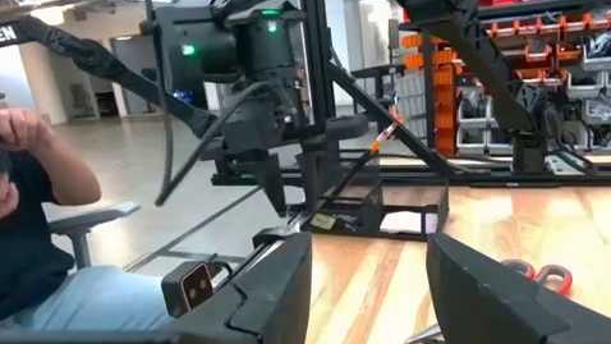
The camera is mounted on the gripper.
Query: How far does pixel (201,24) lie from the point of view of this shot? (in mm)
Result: Somewhere near 391 millimeters.
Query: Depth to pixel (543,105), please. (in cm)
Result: That's 63.7 centimeters.
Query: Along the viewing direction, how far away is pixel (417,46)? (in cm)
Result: I'd say 263.1 centimeters.
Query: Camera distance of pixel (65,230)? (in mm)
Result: Approximately 736 millimeters.
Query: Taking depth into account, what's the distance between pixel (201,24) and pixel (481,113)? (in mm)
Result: I get 2130 millimeters.
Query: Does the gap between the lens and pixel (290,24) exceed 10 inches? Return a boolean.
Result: True
